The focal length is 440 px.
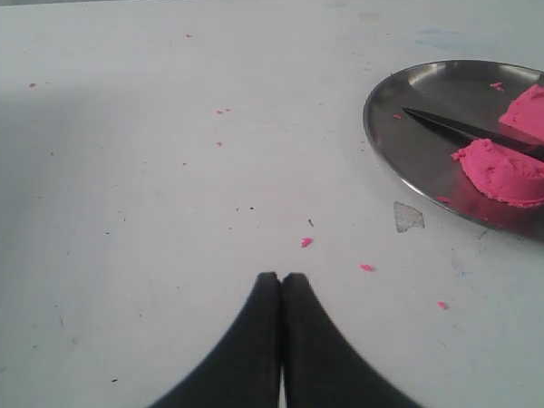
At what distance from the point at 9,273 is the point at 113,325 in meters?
0.081

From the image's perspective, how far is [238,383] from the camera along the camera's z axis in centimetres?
7.0

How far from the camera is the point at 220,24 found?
577 millimetres

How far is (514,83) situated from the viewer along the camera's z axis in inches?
17.84

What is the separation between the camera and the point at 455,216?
33.0cm

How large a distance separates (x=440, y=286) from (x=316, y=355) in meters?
0.231

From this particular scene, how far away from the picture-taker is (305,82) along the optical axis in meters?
0.465

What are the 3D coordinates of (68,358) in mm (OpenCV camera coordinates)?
(-109, 82, 246)

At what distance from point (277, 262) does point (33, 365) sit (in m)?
0.147

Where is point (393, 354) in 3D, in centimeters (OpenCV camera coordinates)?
(6.7, 8.3, 25.2)

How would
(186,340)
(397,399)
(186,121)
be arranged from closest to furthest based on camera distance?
(397,399) → (186,340) → (186,121)

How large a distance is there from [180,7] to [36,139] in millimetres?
327

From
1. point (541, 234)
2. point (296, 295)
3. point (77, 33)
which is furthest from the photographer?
point (77, 33)

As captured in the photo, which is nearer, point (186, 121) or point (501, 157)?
point (501, 157)

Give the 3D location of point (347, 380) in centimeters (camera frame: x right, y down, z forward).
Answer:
(1.2, 2.7, 7.1)

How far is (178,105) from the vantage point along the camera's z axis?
426 mm

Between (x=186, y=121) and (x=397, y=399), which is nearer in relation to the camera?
(x=397, y=399)

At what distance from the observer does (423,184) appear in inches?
13.77

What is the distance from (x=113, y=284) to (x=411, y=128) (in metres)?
0.282

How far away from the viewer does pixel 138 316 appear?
0.866 feet

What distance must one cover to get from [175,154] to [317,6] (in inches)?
15.10

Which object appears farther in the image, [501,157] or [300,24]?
[300,24]

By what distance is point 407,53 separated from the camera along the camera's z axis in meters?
0.523
